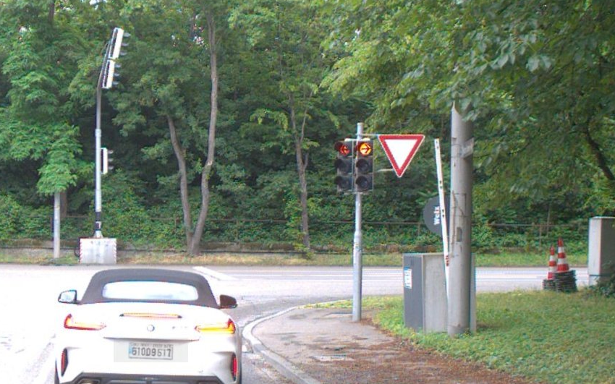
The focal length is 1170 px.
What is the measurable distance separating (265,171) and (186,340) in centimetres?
3872

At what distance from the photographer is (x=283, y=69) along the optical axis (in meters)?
46.2

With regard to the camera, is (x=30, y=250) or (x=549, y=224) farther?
(x=549, y=224)

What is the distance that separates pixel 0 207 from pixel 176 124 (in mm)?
10432

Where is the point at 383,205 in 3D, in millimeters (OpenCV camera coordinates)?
(3102, 549, 48879)

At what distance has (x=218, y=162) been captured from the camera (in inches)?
1881

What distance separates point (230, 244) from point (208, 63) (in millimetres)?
6955

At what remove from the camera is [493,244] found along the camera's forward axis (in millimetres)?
49252

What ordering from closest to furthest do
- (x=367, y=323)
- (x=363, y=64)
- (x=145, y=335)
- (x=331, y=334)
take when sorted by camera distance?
(x=145, y=335) → (x=331, y=334) → (x=367, y=323) → (x=363, y=64)

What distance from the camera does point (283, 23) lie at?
45104mm

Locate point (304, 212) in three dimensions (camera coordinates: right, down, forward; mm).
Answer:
(-117, 799, 46747)

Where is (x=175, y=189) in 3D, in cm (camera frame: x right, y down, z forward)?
(-530, -14, 4689)

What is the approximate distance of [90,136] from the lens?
166 feet

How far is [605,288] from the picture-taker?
26.5m

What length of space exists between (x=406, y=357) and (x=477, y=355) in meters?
0.94

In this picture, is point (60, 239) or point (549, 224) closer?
point (60, 239)

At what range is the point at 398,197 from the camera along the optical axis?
1931 inches

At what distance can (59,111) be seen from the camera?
155 ft

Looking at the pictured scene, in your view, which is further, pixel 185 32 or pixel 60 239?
pixel 185 32

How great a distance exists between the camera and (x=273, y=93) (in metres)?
48.4

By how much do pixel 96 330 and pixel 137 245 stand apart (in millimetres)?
36121

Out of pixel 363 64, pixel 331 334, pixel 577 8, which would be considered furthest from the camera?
pixel 363 64

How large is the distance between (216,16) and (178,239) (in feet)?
28.5
